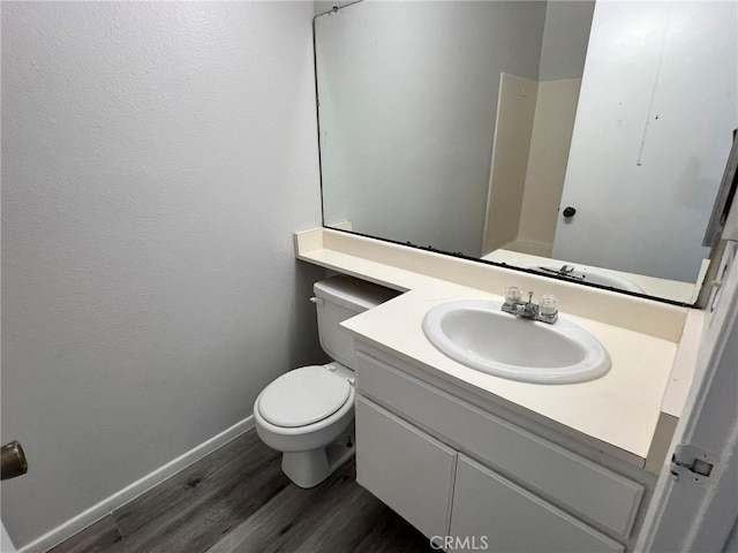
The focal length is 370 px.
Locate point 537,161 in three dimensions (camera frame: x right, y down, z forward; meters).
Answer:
(0.63, -0.43, 1.38)

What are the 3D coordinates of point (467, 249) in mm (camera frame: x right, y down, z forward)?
(401, -110, 1505)

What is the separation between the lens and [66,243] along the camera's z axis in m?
1.12

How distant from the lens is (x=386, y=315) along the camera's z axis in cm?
119

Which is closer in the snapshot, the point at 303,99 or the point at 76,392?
the point at 76,392

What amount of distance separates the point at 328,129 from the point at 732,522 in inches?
68.3

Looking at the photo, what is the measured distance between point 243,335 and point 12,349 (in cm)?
76

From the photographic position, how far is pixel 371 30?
1623 millimetres

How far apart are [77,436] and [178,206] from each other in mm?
865

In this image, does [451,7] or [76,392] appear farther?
[451,7]

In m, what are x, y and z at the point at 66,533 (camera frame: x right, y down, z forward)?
(-1.08, 0.92, 1.31)

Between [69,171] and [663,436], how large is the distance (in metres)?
1.57

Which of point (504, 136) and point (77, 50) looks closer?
point (77, 50)

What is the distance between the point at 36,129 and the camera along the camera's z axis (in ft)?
3.32

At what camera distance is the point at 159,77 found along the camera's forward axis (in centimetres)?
119

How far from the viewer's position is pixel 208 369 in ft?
5.21

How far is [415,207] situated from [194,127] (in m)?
1.01

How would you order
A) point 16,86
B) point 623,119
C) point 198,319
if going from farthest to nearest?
point 198,319 → point 623,119 → point 16,86

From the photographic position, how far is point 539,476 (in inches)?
32.7

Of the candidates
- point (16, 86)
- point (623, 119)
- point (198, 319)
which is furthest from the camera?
point (198, 319)

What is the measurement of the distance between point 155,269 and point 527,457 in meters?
1.31

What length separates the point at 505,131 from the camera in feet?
5.05

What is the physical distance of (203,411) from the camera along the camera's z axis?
5.34 feet
